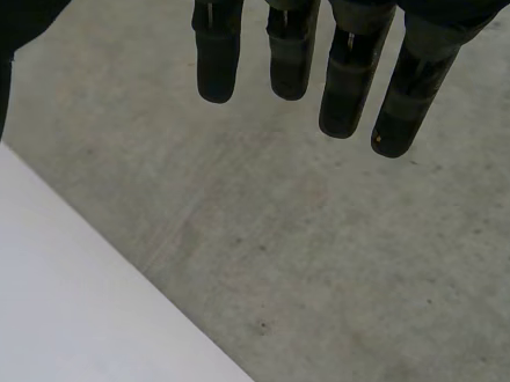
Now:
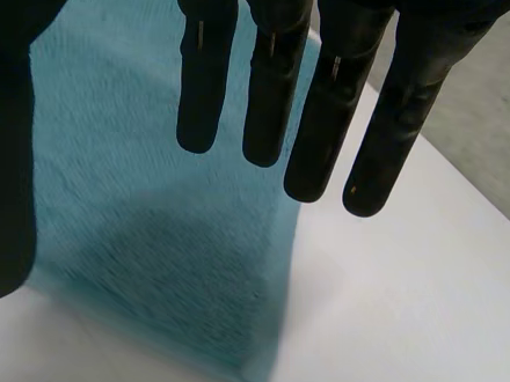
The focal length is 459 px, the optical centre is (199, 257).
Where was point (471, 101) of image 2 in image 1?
[284, 357]
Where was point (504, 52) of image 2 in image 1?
[301, 325]
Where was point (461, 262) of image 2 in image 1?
out of view
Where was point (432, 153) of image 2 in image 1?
out of view
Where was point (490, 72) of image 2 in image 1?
[294, 337]
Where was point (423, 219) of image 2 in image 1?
out of view
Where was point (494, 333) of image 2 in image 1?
out of view
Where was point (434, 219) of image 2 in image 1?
out of view
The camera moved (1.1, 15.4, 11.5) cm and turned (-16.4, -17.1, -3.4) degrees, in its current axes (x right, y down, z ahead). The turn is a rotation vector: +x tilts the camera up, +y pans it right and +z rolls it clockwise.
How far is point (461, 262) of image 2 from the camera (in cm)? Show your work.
Match in image 1: out of view, so can't triangulate
Depth ≈ 41.5 cm
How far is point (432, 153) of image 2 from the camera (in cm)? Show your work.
Match in image 1: out of view, so can't triangulate
Depth ≈ 54.7 cm
